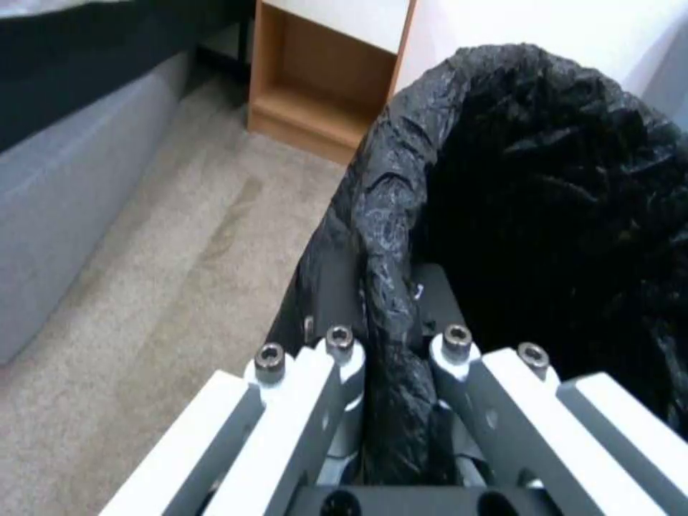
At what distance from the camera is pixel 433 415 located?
0.288 feet

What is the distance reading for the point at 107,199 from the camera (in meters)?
0.606

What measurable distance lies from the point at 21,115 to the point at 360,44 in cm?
94.9

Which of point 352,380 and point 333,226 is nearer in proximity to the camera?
point 352,380

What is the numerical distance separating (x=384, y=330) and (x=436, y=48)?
1252mm

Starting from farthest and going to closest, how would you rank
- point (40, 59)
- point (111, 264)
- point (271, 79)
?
1. point (271, 79)
2. point (111, 264)
3. point (40, 59)

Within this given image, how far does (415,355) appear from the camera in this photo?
0.093 m

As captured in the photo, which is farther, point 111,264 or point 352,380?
point 111,264

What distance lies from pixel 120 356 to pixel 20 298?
0.127 m

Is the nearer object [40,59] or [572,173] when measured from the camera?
[572,173]

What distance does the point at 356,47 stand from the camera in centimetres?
116.6

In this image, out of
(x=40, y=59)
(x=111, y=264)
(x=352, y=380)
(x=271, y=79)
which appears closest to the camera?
(x=352, y=380)

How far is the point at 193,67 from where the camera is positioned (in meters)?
1.180

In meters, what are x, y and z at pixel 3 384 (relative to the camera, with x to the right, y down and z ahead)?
(-0.427, 0.119, 0.431)

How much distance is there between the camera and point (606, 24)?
3.584ft

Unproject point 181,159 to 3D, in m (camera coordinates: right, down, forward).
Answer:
(-0.402, -0.178, 0.849)

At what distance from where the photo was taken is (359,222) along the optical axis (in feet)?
0.372

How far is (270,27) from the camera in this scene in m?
1.001

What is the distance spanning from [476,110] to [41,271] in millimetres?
570

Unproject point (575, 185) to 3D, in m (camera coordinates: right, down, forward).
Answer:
(0.132, -0.031, 0.200)

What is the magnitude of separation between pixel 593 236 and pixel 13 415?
0.603 metres

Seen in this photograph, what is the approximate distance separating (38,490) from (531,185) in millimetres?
524

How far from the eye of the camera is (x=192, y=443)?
0.219 ft
